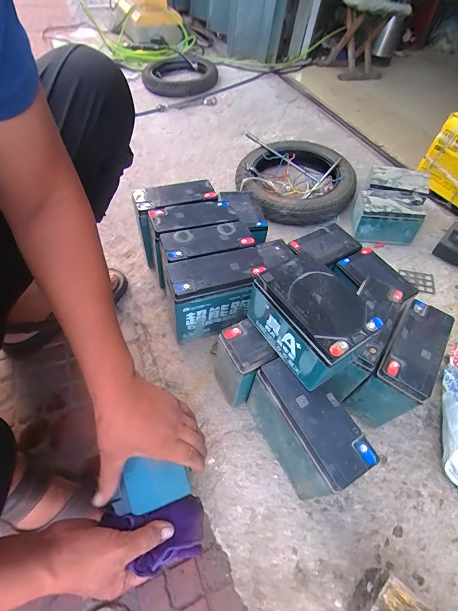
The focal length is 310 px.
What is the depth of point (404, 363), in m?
0.502
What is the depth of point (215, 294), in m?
0.557
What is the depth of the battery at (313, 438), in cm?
47.2
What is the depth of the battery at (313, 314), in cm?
42.5
